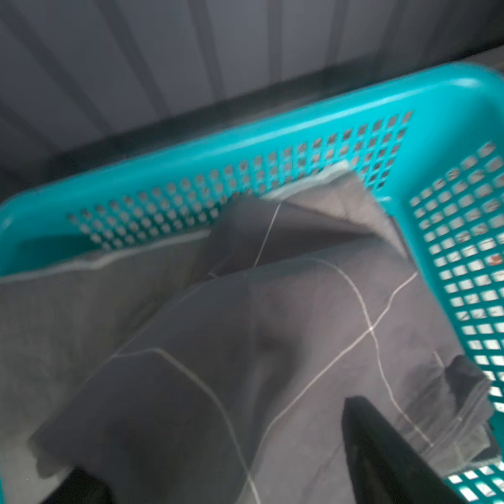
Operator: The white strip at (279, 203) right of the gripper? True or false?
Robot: True
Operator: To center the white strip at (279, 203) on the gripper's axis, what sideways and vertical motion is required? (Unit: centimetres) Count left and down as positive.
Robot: [-2.3, -2.8]
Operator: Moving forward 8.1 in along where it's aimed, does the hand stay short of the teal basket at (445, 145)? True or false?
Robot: False
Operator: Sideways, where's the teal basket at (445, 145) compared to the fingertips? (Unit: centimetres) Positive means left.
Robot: -14.5
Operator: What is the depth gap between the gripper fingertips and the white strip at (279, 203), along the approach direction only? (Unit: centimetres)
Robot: 12.3
